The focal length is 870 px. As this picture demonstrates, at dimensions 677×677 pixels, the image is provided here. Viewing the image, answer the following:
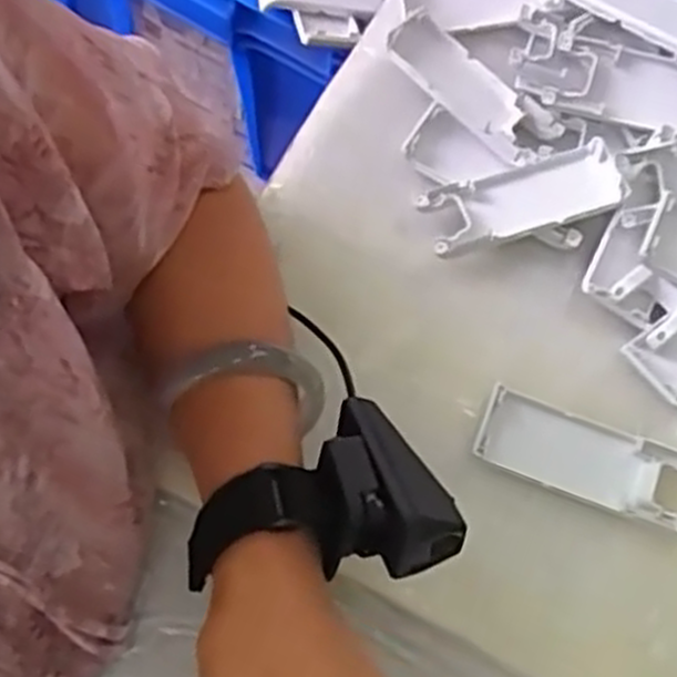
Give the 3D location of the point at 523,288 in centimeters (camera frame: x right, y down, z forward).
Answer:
(9.5, -2.6, 45.0)

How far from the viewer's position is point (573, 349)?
0.438 metres

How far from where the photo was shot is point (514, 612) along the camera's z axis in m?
0.397

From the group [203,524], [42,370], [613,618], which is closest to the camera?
[42,370]

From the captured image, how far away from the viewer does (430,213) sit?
456 mm

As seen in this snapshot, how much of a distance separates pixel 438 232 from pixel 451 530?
0.630 feet

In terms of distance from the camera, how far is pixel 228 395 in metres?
0.342

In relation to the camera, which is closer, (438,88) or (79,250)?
(79,250)

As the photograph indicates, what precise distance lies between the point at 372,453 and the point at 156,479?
126 mm

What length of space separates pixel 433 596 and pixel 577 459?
0.310ft

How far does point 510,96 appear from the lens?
0.483m

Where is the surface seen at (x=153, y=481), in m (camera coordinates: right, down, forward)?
(-0.087, 0.067, 0.405)

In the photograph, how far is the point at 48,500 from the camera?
1.037ft

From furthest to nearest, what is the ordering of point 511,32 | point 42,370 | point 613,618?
point 511,32 → point 613,618 → point 42,370

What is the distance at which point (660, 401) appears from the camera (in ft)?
1.390

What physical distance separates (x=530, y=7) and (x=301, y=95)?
0.173m

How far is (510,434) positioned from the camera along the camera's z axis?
1.355 feet

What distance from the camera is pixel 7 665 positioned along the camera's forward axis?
0.311 m

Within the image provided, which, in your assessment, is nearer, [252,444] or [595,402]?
[252,444]

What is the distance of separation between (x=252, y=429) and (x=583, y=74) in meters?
0.278

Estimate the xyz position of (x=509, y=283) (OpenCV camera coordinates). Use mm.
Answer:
(88, -29, 451)

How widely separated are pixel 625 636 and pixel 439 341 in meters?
0.162

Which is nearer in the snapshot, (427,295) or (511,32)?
(427,295)
